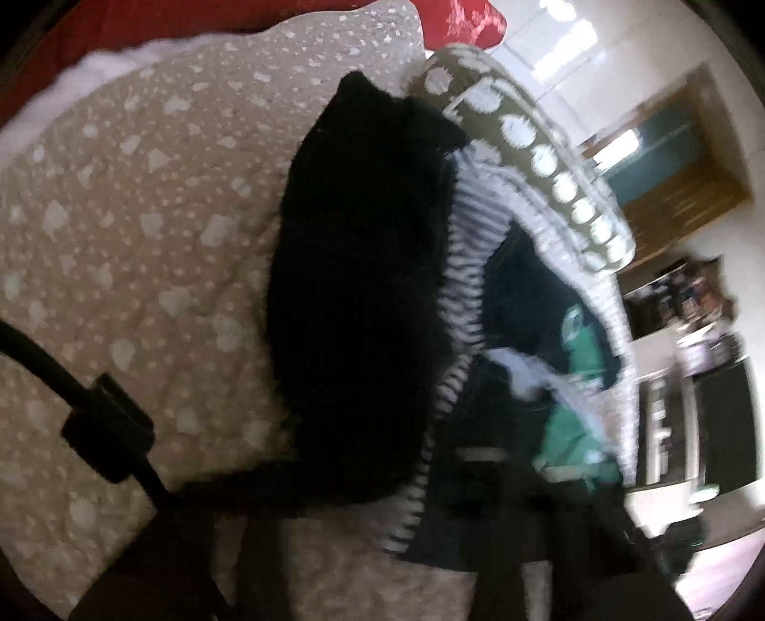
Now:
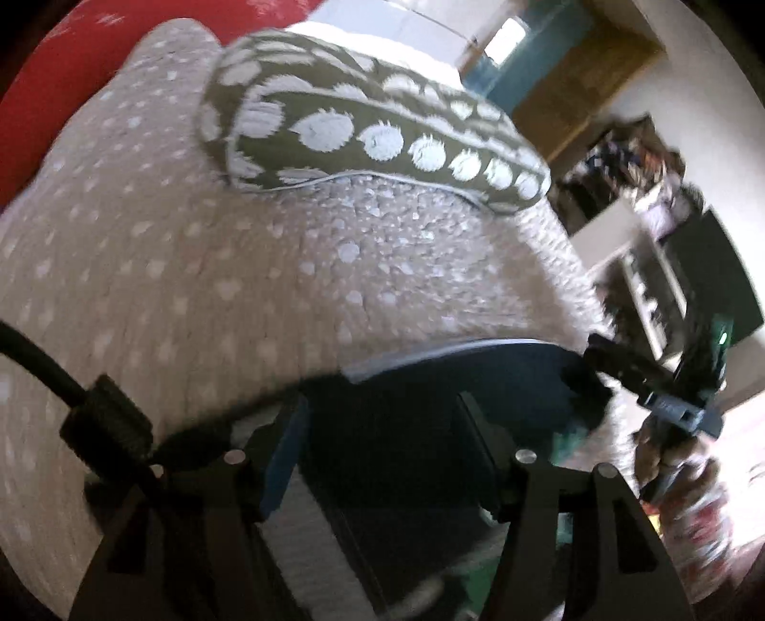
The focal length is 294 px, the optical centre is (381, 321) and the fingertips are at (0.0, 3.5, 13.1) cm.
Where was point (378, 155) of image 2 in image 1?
[537, 169]
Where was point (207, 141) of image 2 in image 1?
[429, 92]
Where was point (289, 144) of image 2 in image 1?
[493, 126]
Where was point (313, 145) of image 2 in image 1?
[506, 136]
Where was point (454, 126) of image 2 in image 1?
[586, 178]
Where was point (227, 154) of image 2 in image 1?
[445, 107]
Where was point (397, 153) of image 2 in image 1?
[548, 174]
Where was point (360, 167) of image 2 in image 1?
[522, 170]
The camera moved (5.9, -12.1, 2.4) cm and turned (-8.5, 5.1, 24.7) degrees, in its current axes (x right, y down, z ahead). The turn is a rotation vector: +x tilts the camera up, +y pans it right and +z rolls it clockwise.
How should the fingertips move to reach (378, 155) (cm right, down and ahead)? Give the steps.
Same point in image 1: (537, 169)
Lens distortion: too large to triangulate
Depth by eye ≈ 21.2 cm
Right of the camera ≈ -0.3 cm
Down from the camera ≈ -13.6 cm
From the fingertips = (right, down, depth) - fingertips = (-0.3, -13.6, 21.2) - (0.0, 3.5, 13.1) = (-0.3, -17.1, 8.1) cm
Between the fingers? no
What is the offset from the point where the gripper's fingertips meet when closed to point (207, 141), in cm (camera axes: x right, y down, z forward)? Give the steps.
Same point in image 1: (429, 92)
Lens distortion: too large to triangulate
Depth by eye ≈ 17.2 cm
Right of the camera ≈ -14.1 cm
Down from the camera ≈ -14.5 cm
From the fingertips = (right, down, depth) - fingertips = (-14.1, -14.5, 17.2) - (0.0, 3.5, 13.1) = (-14.1, -18.0, 4.1) cm
Between the fingers? no
